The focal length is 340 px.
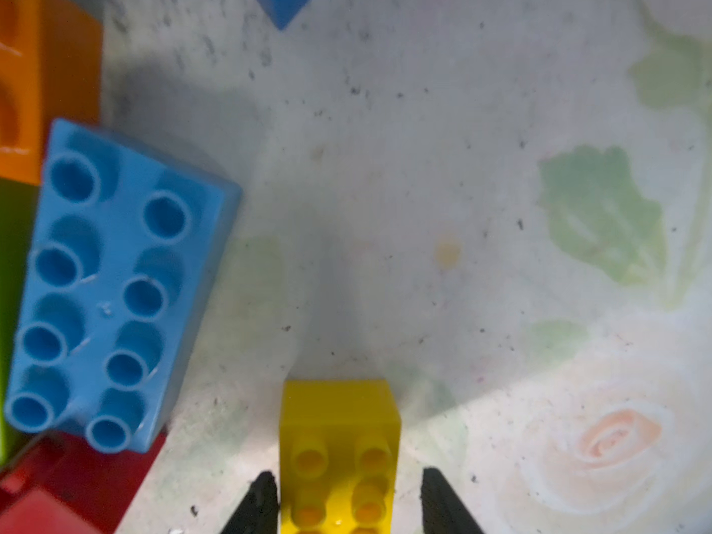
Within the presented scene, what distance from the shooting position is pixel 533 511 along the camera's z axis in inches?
5.04

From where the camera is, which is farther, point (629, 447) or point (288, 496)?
point (629, 447)

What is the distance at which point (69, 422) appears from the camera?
76 millimetres

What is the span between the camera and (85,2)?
0.240ft

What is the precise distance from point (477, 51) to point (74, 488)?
135 millimetres

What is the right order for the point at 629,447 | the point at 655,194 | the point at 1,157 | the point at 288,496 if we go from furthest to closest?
the point at 629,447
the point at 655,194
the point at 288,496
the point at 1,157

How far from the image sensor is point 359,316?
0.100m

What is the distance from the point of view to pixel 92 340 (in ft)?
0.236

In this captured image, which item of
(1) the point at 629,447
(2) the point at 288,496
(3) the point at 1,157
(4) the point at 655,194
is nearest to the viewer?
(3) the point at 1,157

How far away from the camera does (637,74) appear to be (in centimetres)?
9.5

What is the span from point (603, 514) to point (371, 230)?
143 millimetres

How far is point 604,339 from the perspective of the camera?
113mm

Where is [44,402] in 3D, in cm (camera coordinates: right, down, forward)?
(-6.8, 2.8, 7.0)

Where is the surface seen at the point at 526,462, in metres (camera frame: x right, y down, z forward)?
(0.061, 0.066, 0.122)

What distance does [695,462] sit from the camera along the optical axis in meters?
0.131

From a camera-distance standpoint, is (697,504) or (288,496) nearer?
(288,496)

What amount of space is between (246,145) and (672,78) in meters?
0.112

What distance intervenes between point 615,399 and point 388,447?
89 millimetres

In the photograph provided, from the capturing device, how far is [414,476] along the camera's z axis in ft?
0.383

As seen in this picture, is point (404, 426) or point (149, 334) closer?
point (149, 334)

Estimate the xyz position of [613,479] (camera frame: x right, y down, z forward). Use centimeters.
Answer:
(9.8, 7.6, 12.9)

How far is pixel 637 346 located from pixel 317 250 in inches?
4.30
